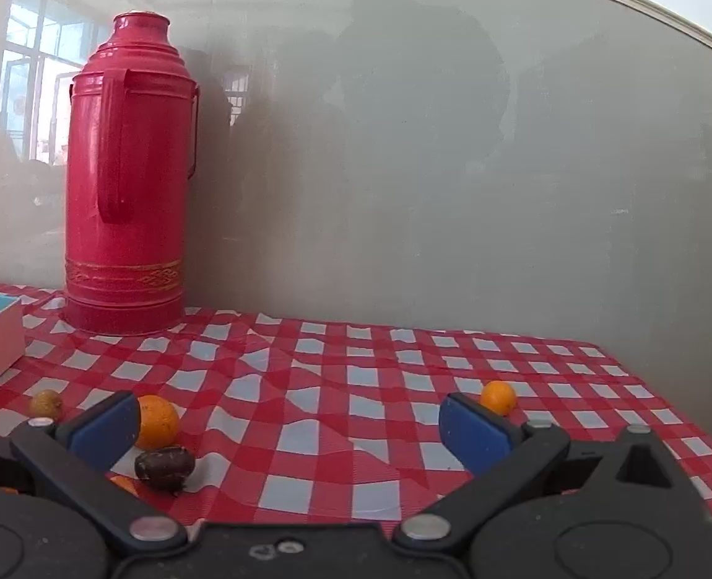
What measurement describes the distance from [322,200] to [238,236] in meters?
0.118

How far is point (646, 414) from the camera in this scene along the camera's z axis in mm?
403

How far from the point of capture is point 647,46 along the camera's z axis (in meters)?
0.539

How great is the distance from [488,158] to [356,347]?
0.977ft

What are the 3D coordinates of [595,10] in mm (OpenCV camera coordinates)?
(373, -404, 526)

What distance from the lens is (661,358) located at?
65.5 cm

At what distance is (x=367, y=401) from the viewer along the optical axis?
0.388 meters

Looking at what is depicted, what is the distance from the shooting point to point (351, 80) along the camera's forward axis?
54.0cm

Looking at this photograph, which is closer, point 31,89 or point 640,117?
point 31,89

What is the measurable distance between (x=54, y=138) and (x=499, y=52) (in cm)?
63.0

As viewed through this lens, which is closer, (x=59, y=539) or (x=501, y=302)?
(x=59, y=539)

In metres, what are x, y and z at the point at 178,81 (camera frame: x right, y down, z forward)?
(-0.180, -0.219, 0.422)

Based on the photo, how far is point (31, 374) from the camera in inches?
13.00

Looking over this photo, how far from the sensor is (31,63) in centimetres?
49.6

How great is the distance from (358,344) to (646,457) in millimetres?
450

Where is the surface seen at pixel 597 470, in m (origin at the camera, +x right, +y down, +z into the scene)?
(0.045, 0.032, 0.071)

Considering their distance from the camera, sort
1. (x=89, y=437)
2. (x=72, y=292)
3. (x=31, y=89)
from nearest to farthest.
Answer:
(x=89, y=437)
(x=72, y=292)
(x=31, y=89)

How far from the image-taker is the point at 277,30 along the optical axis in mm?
519

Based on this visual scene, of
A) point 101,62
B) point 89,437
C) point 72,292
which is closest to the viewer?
point 89,437

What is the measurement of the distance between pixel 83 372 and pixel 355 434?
24.5 centimetres

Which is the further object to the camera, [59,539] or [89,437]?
[89,437]

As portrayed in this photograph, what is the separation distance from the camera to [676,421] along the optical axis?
1.267 ft

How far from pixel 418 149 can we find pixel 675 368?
588 millimetres
